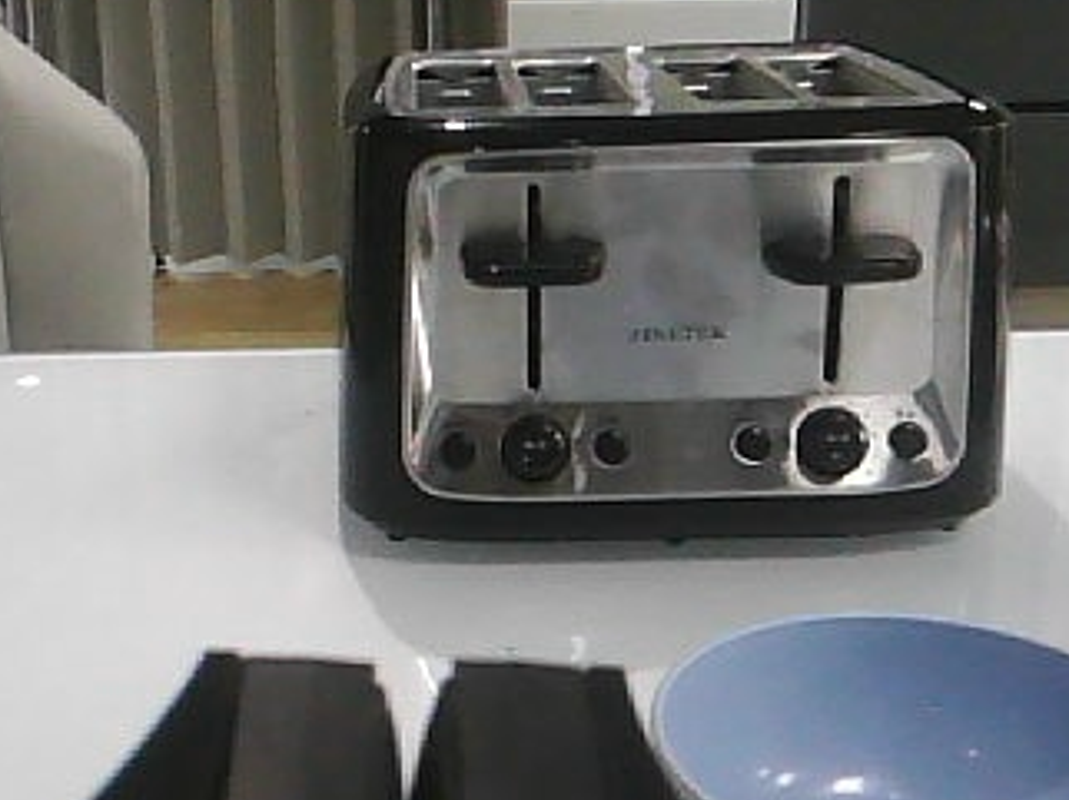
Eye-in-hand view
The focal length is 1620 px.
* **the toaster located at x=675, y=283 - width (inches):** 10.0
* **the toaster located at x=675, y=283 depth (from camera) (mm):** 629
